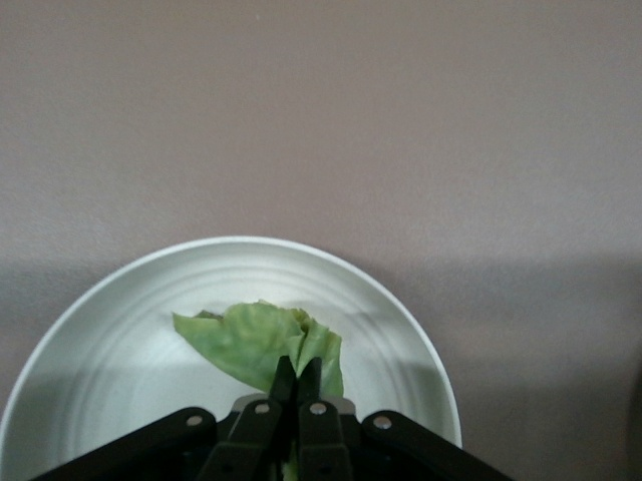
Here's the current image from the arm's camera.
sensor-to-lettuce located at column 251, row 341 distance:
165 millimeters
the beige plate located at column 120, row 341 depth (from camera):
177 millimeters
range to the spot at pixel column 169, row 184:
195 millimeters
